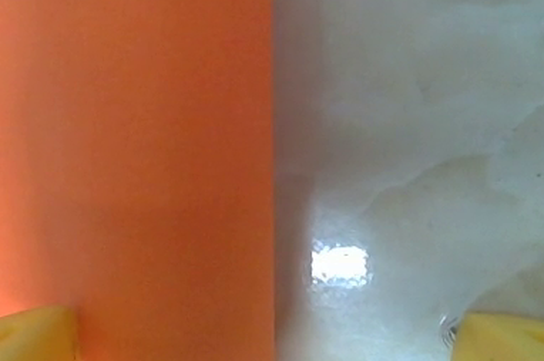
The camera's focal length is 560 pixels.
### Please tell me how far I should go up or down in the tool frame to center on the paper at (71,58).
Up 4.3 cm

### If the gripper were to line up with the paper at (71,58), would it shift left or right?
Left

